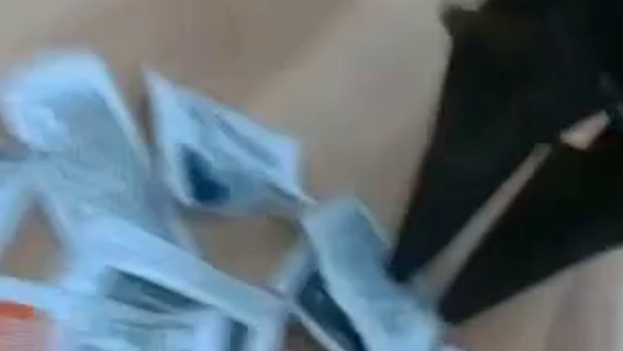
Question: What's the range from the camera to the surface at (574, 41)? (in centimeters) Answer in JSON.
Answer: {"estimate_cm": 18.3}

Question: Is the surface at (566, 63) located more distant from the camera compared to the surface at (376, 233)? Answer in JSON.
Answer: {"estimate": false}

Question: The surface at (483, 314) is how far from the camera? (in centimeters) Answer in JSON.
Answer: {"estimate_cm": 23.8}

Question: From the viewpoint of this shot, is the surface at (291, 231) under 40 centimetres away? Answer in JSON.
Answer: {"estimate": true}

Question: between the surface at (257, 1) and the surface at (438, 222) which is further from camera
Answer in JSON.
Answer: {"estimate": "surface at (257, 1)"}

Question: Using depth, how far is the surface at (376, 233) from the surface at (257, 1)? (in centimeters) Answer in JSON.
Answer: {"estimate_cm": 9.0}

Question: What is the Euclidean distance between the surface at (574, 41) and the surface at (291, 231)? (in centimeters) Answer in JSON.
Answer: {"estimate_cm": 8.6}

Question: If I drew a straight line from the surface at (566, 63) to the surface at (438, 222), how long would it be? (in centimeters) Answer in JSON.
Answer: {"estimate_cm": 5.3}

